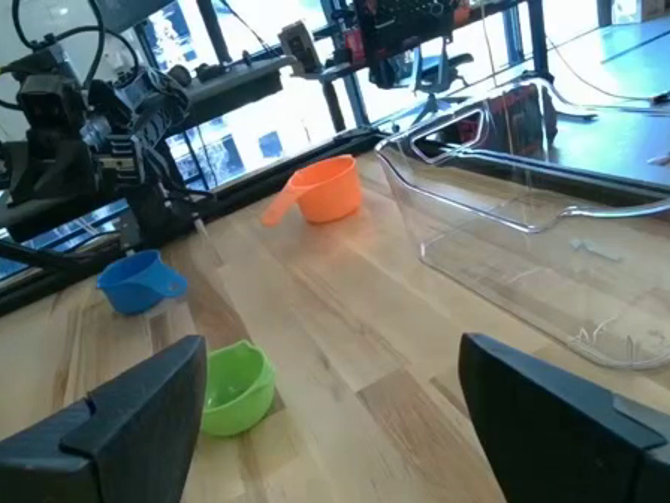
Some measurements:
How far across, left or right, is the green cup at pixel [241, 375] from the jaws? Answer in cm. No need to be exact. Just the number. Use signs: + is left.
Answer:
5
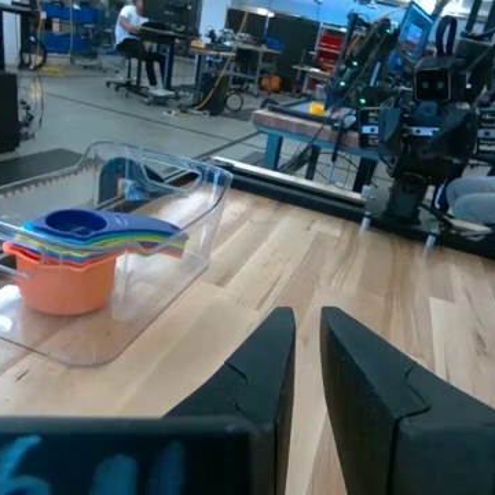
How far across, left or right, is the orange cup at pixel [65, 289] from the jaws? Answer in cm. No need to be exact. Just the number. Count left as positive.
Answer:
18
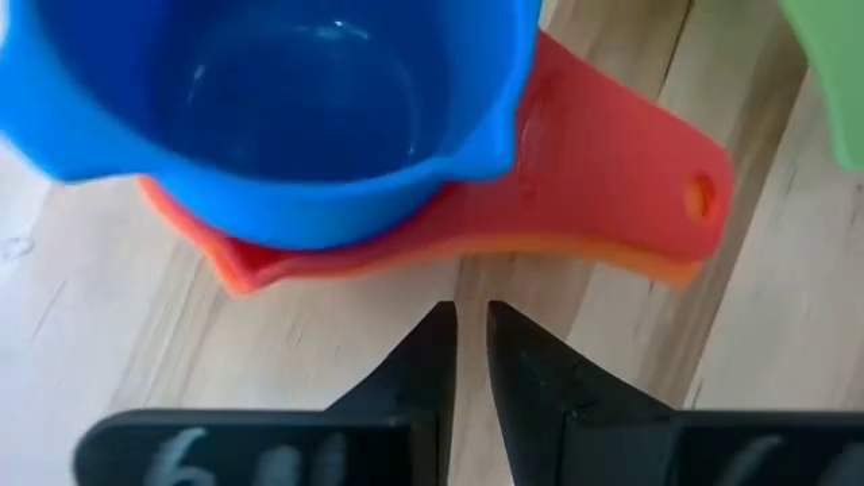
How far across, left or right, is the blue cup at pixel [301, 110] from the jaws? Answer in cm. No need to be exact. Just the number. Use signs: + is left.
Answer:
4
